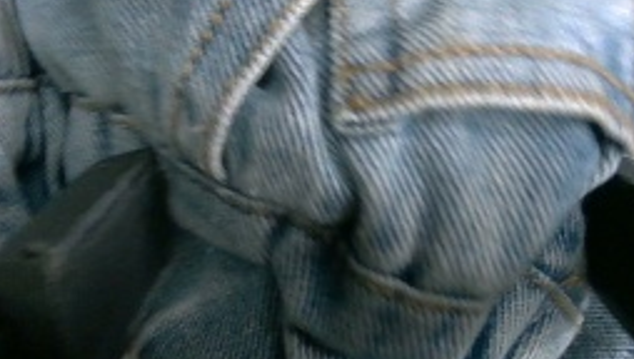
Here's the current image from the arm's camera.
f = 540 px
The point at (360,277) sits 8.0 centimeters from the camera.
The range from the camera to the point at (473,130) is 7.4 centimeters.
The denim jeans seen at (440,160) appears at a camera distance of 7.5 centimeters.
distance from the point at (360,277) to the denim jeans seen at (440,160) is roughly 2.1 centimeters
